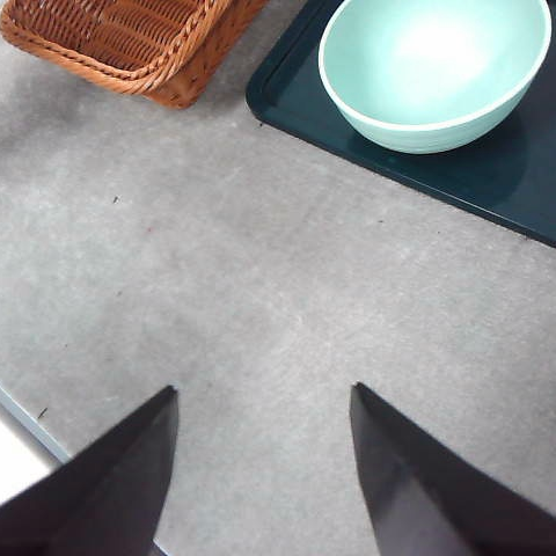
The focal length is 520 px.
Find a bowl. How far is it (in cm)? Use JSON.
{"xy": [433, 68], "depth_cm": 33.9}
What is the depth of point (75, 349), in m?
0.352
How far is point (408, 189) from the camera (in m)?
0.321
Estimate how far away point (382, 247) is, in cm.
31.2
